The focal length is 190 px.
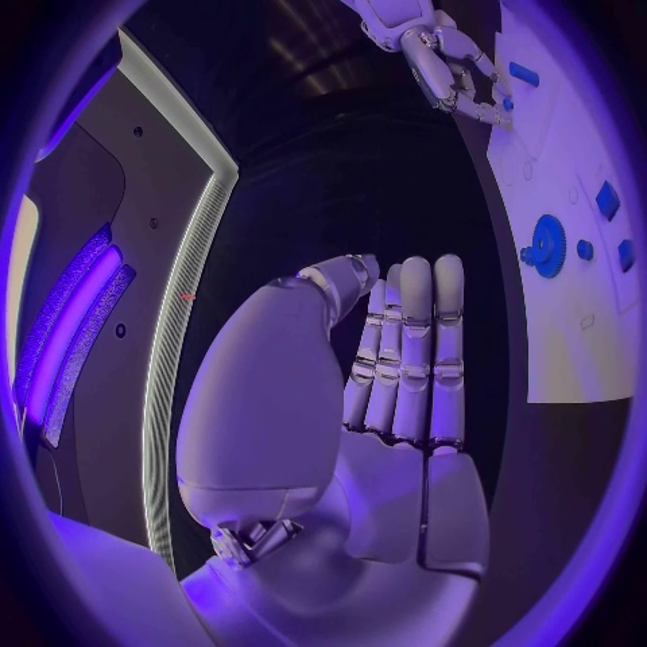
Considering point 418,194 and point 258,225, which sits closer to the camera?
point 418,194

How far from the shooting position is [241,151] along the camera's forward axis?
1588 millimetres

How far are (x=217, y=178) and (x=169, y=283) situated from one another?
1079mm

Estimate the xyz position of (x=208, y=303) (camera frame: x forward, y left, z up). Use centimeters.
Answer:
(129.1, 94.6, 13.5)

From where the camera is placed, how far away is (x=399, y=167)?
0.826m

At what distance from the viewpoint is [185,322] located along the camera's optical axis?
4.470 feet

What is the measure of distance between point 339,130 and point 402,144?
0.561 m

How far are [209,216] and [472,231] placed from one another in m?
2.172

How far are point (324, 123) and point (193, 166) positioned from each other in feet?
4.383

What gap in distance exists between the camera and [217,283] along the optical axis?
4.225ft

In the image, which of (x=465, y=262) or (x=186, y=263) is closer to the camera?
(x=465, y=262)

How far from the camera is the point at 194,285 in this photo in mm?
1437

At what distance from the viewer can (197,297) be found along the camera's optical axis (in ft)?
4.610

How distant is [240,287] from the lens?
1142mm

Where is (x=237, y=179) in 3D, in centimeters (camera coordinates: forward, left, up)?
(163.7, 96.6, 127.4)

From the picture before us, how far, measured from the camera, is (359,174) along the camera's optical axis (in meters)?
0.928

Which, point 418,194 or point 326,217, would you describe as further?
point 326,217
